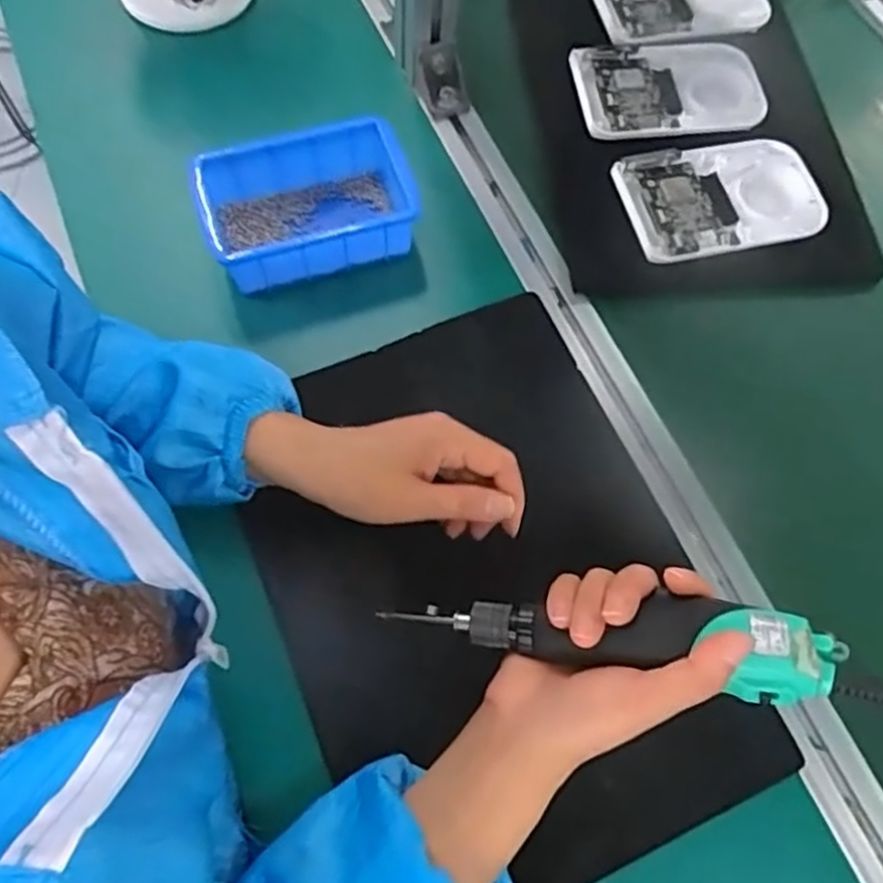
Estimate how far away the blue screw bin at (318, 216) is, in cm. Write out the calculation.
Opposite edges: (202, 231), (413, 177)
Actual span: about 16.1 cm
Apparent span = sqrt((413 - 202)^2 + (231 - 177)^2) = 218 px
Focal length: about 730 px
Depth = focal length * actual span / apparent span = 730 * 16.1 / 218 = 53.9 cm
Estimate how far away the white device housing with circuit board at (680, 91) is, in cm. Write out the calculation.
Opposite edges: (577, 95), (762, 86)
Actual span: about 15.5 cm
Apparent span = sqrt((762 - 577)^2 + (95 - 86)^2) = 185 px
Depth = focal length * actual span / apparent span = 730 * 15.5 / 185 = 61.2 cm
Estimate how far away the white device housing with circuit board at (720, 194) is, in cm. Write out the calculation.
Opposite edges: (627, 214), (816, 183)
Actual span: about 15.0 cm
Apparent span = sqrt((816 - 627)^2 + (214 - 183)^2) = 192 px
Depth = focal length * actual span / apparent span = 730 * 15.0 / 192 = 57.0 cm
